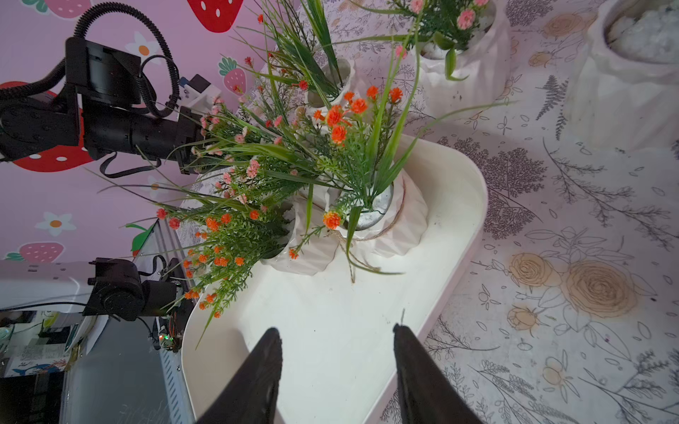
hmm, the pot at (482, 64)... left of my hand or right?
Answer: right
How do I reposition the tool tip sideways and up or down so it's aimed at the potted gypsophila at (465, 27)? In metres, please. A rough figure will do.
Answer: right: 0.09 meters and up: 0.12 meters
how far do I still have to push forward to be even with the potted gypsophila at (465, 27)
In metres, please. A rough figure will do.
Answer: about 0.14 meters
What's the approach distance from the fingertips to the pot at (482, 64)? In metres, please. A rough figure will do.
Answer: about 0.20 meters
